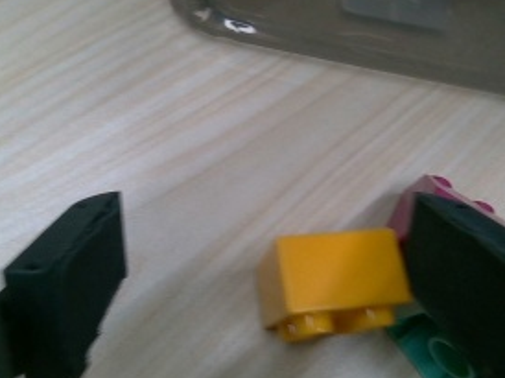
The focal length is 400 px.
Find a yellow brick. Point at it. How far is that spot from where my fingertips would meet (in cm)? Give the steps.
Where the fingertips would meet: pixel (266, 223), depth: about 11.4 cm
Yellow brick: pixel (336, 275), depth: about 9.8 cm
Forward = object depth - fingertip depth = 9.8 - 11.4 = -1.6 cm
Right of the fingertips: about 1.6 cm
Down from the fingertips: about 1.2 cm
Straight-line distance = sqrt(forward^2 + right^2 + down^2) = sqrt((-1.6)^2 + 1.6^2 + 1.2^2) = 2.6 cm
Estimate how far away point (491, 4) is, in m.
0.19
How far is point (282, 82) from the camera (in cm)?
16.1
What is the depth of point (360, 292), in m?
0.10
